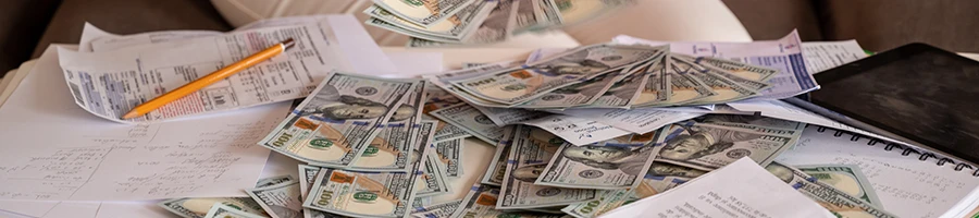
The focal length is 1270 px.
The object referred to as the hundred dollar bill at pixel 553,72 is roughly 16 centimetres long.
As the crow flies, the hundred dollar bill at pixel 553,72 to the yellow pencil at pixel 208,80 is 26 centimetres.
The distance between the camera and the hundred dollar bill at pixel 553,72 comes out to 96 centimetres.
